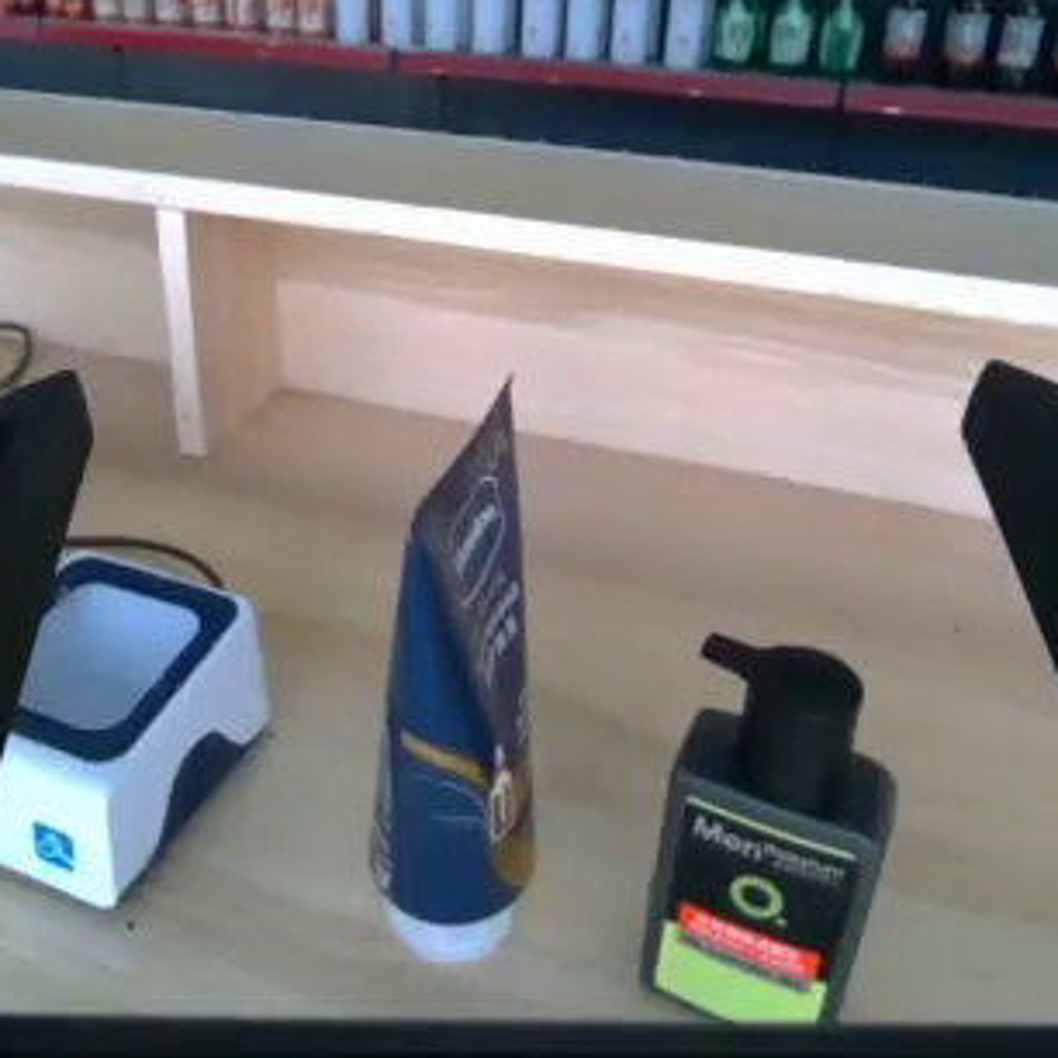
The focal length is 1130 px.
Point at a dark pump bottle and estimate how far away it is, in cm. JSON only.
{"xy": [776, 800], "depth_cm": 33.2}
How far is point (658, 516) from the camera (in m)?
0.652
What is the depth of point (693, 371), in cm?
67.6
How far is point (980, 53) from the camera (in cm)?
186.6
